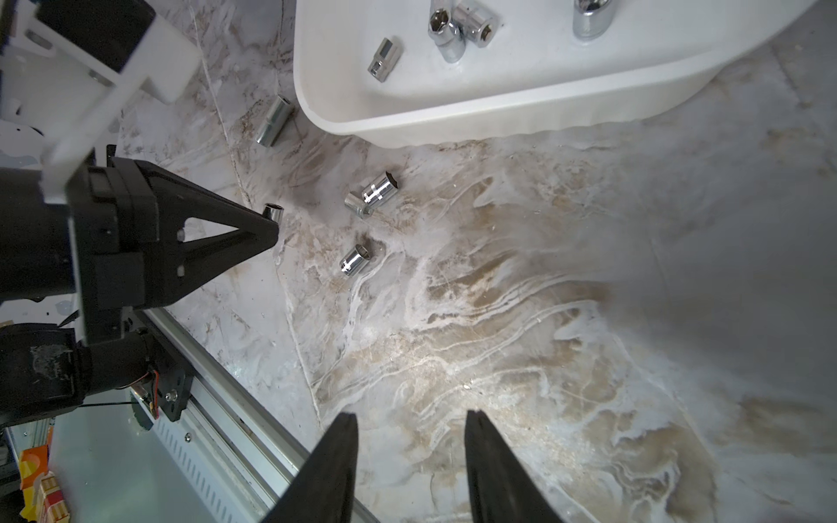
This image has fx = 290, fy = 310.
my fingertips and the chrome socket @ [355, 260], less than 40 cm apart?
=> Yes.
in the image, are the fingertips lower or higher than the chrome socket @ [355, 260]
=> Lower.
